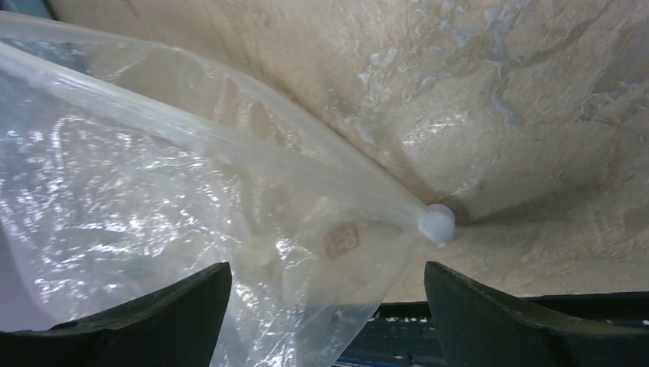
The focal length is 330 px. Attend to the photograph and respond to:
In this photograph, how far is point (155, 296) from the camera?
96 mm

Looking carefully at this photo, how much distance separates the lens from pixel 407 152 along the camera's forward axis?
14.3 cm

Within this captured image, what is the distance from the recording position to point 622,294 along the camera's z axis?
13.8cm

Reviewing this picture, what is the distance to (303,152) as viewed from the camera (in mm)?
168

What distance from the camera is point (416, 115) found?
0.427ft

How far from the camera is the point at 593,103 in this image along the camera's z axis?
0.328 feet

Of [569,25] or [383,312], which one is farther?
[383,312]

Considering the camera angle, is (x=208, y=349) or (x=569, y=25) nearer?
(x=569, y=25)

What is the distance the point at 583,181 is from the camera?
11.6cm

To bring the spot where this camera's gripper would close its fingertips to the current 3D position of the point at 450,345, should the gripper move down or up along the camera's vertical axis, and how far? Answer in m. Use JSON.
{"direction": "down", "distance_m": 0.018}

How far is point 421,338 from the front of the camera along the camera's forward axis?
0.755 feet

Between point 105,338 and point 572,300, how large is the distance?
0.180 m

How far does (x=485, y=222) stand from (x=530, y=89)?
63mm

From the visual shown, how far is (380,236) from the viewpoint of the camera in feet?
0.588

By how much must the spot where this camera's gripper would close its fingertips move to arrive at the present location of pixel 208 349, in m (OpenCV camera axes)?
(-0.041, 0.022, -0.028)

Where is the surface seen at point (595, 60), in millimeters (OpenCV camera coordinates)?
(75, -36, 93)

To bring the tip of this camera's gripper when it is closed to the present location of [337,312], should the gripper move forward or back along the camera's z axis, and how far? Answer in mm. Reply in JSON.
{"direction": "forward", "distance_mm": 68}

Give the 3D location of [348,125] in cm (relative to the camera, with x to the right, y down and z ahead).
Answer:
(0.8, -2.8, 14.9)

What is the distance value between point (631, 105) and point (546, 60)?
27 mm

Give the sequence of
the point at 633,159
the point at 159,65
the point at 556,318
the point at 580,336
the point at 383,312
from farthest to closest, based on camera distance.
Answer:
the point at 383,312 → the point at 159,65 → the point at 633,159 → the point at 556,318 → the point at 580,336

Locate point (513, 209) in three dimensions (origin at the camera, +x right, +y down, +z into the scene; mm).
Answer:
(76, 9, 136)

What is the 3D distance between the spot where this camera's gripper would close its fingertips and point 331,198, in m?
0.042

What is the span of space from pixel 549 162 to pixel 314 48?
9.8cm

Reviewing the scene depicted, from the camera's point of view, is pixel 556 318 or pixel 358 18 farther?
pixel 358 18

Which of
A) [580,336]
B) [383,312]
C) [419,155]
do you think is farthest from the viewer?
[383,312]

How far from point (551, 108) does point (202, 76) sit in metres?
0.155
